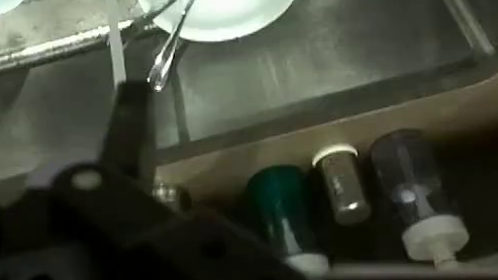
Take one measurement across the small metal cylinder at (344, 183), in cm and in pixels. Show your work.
Real size ≈ 8.0 cm
Edge pixels: (330, 146), (360, 222)
Apparent size = √((360 - 330)² + (222 - 146)²) = 82 px
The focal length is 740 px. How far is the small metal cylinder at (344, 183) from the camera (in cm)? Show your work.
Distance from the camera = focal length × real size / apparent size = 740 × 8.0 / 82 = 72.2 cm
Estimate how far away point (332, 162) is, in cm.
75.0
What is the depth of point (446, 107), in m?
0.751
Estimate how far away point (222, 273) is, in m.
0.088
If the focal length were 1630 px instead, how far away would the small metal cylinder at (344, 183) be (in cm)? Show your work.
Distance from the camera = focal length × real size / apparent size = 1630 × 8.0 / 82 = 159.0 cm
